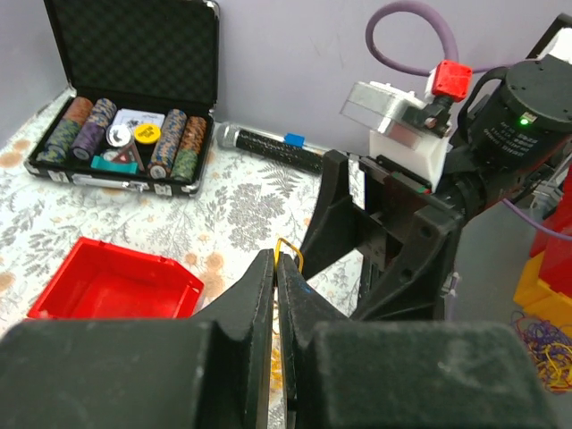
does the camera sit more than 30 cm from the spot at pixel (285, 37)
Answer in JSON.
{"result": true}
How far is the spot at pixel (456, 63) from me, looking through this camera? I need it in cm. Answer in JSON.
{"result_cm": 18.6}
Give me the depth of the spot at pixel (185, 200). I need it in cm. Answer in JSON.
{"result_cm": 64.2}
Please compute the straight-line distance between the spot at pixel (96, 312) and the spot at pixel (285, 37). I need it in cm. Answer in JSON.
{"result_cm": 56.1}
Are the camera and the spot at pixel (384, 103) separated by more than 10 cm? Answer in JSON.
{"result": true}
